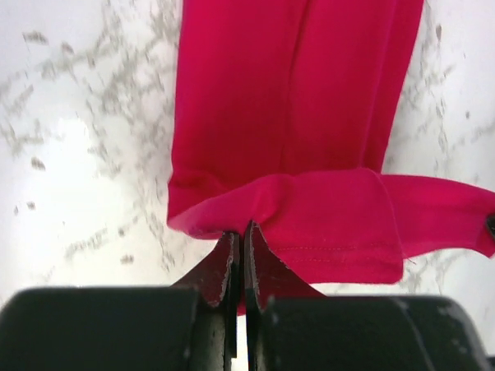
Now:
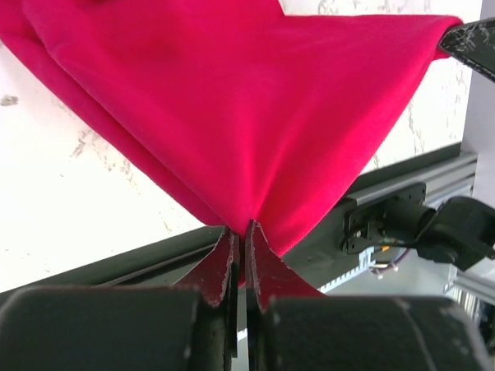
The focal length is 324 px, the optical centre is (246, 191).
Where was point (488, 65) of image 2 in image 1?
out of view
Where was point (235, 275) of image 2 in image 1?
on the gripper
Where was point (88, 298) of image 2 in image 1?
on the gripper
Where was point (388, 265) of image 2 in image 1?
out of view
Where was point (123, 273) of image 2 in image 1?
out of view
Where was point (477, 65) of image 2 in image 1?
out of view
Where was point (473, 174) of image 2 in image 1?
out of view
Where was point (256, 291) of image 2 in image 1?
on the gripper
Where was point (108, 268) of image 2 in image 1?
out of view
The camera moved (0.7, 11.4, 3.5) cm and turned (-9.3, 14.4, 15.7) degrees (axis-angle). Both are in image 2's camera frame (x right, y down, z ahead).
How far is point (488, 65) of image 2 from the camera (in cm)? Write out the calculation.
Match in image 1: out of view, so can't triangulate
Depth by eye ≈ 20.4 cm
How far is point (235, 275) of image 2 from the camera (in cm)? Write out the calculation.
Match in image 1: it moves with the camera, so can't triangulate
Depth by eye ≈ 8.7 cm
